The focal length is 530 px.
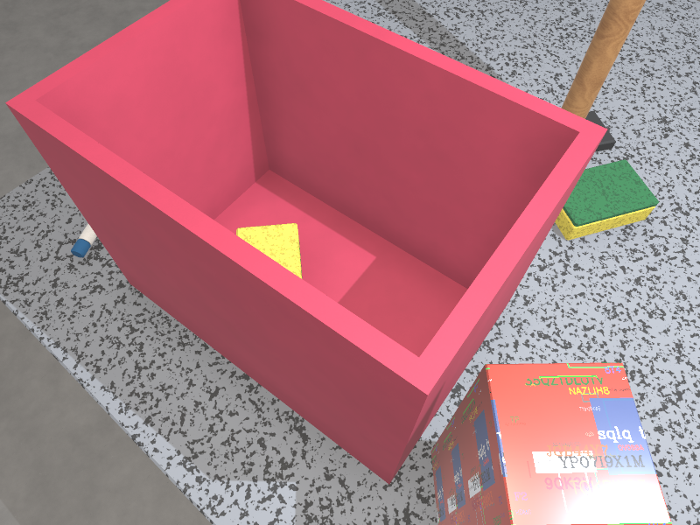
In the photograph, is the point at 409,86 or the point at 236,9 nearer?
the point at 409,86

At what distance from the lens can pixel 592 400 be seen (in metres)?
0.253

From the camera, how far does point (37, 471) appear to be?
3.412 ft

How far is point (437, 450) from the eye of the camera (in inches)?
15.65

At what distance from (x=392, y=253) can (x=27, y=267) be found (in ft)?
1.168

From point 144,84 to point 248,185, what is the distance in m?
0.191

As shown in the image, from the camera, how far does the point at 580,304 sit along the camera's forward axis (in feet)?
1.635

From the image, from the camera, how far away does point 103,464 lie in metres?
1.048

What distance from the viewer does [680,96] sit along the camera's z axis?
2.147 ft

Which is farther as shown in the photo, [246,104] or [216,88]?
[246,104]

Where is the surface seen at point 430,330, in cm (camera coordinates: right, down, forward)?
(7.3, 6.2, 47.9)

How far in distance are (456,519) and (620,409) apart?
0.451ft

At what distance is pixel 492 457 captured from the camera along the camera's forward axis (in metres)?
0.252

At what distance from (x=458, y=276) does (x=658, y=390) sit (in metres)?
0.195

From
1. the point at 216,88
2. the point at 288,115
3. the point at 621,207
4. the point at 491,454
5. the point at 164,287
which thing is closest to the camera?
the point at 491,454

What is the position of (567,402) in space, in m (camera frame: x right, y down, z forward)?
(0.104, 0.067, 0.253)

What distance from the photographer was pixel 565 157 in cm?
30.0
